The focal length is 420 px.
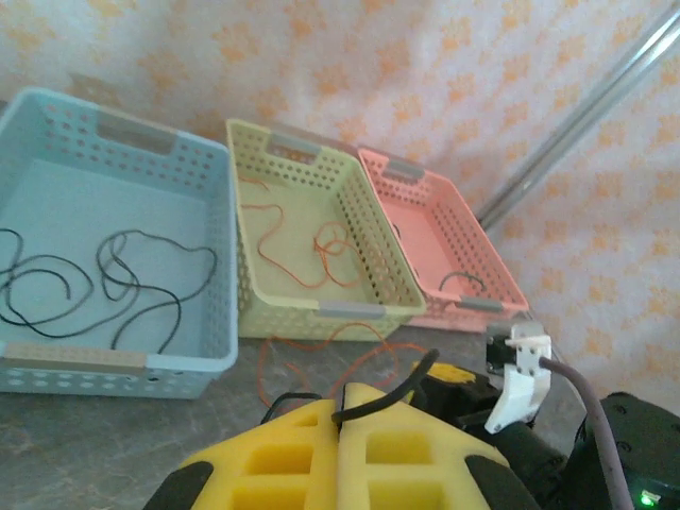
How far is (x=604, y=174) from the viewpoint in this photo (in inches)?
29.45

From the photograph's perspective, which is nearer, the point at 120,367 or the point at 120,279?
the point at 120,367

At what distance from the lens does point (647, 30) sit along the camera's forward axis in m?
0.677

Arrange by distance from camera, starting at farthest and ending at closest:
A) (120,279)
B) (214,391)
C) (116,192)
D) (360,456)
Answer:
1. (116,192)
2. (120,279)
3. (214,391)
4. (360,456)

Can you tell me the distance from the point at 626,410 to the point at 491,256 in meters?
0.434

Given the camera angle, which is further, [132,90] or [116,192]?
[132,90]

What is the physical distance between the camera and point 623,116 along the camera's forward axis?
2.392ft

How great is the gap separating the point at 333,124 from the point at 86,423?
1.672 ft

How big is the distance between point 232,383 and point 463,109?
0.575 m

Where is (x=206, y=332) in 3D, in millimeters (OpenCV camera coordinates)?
(-121, 72, 394)

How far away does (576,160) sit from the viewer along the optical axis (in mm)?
794

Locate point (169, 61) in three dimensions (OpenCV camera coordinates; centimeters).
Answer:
(-20.5, -24.1, 51.3)

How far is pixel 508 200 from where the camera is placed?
34.96 inches

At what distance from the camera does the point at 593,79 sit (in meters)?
0.728

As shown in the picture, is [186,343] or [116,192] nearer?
[186,343]

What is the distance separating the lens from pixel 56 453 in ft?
0.969

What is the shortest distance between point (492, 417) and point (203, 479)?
0.925ft

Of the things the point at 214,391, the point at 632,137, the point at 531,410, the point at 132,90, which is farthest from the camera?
the point at 632,137

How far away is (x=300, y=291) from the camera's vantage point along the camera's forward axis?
20.00 inches

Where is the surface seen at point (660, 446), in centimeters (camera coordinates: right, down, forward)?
(16.7, 9.8, 21.3)

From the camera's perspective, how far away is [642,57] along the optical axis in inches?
27.32

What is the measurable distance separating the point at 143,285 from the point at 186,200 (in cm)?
14.4

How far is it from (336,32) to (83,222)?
386 millimetres
